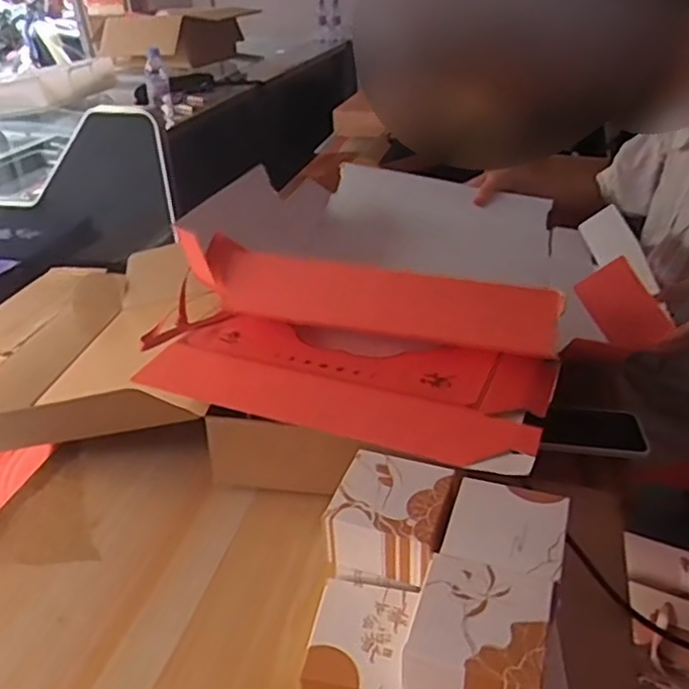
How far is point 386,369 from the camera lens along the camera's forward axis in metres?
0.682

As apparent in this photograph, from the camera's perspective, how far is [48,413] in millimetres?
636

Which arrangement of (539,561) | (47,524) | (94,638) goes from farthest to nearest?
(47,524)
(94,638)
(539,561)

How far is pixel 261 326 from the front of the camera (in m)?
0.742

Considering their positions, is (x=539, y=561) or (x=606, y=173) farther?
(x=606, y=173)

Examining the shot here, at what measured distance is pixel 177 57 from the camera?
252.4 centimetres

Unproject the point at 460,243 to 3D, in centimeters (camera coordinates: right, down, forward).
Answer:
(18.8, -16.4, 109.1)

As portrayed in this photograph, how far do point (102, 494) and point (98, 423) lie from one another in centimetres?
8.1

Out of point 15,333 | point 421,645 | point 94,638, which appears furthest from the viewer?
point 15,333

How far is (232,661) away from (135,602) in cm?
11.3

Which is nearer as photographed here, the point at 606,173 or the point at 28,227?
the point at 606,173

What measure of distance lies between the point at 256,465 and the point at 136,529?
12.8cm

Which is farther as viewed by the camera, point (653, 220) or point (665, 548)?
point (665, 548)

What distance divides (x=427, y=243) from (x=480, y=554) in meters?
0.680

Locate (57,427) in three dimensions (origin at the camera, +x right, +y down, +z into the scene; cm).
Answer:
(-28.3, 8.2, 66.0)

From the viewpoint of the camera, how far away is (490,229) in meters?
1.080

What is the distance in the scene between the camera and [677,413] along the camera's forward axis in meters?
1.070

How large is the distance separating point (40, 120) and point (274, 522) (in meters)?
1.719

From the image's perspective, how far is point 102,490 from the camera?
69.0 centimetres

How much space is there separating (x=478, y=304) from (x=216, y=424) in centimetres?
28.0

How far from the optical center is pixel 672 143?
3.426 feet

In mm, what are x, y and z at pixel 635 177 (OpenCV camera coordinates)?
(478, -274, 1099)

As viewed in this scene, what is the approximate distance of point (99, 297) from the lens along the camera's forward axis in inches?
39.79
